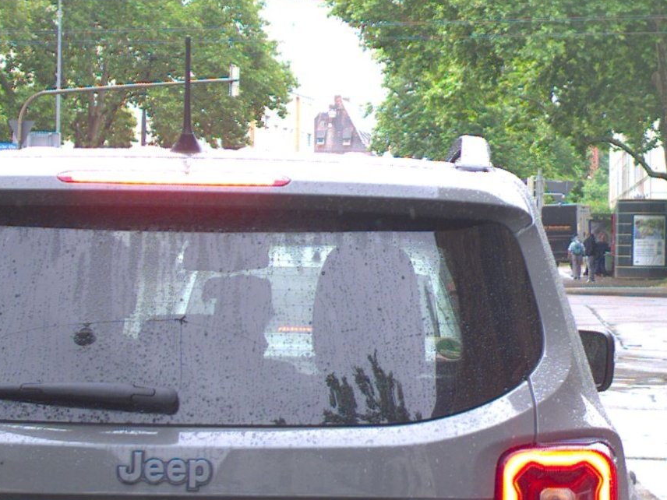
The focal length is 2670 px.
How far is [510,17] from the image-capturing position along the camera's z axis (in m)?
71.9

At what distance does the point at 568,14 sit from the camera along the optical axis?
70649 millimetres

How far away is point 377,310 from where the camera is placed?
4405mm

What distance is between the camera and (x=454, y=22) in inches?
2923

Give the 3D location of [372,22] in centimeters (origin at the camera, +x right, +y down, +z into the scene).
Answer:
(111, -653, 7720)

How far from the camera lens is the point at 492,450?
4.47m

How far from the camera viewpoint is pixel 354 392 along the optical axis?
4.48 m

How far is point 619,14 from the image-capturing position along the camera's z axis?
7090cm

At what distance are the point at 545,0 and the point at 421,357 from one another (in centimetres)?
6761

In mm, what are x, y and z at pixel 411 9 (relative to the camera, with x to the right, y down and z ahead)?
(2196, -6667, 74523)

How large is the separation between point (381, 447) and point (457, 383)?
9.0 inches

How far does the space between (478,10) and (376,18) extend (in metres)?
3.51

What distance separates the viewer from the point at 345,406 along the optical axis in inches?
174

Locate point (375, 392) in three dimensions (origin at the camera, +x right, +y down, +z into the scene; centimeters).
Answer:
(7, 24, 449)

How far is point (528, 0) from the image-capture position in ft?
235

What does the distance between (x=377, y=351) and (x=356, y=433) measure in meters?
0.14
